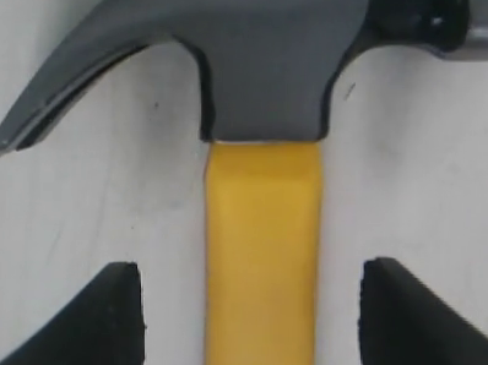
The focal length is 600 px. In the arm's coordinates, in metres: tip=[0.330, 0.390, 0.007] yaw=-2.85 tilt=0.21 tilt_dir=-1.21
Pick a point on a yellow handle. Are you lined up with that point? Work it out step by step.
Yellow handle: at (263, 235)
Spot straight below the gripper: (252, 297)
Offset right in the picture ≈ 0.002 m
Offset up in the picture ≈ 0.014 m
Picture right, in the arm's axes = (cos(yaw), sin(yaw)) = (cos(-2.85), sin(-2.85)) = (-0.958, -0.287)
Picture up, in the arm's axes = (-sin(yaw), cos(yaw)) = (0.287, -0.958)
Move = offset right · picture right + offset up · picture up = 0.002 · (-0.958, -0.287) + 0.014 · (0.287, -0.958) = (0.002, -0.014) m
Goal = tip + move = (0.330, 0.390) + (0.002, -0.014) = (0.332, 0.376) m
Distance to move = √(0.002² + (-0.014)²) = 0.014 m
Lined up (within 0.02 m)? 0.014 < 0.02, so yes
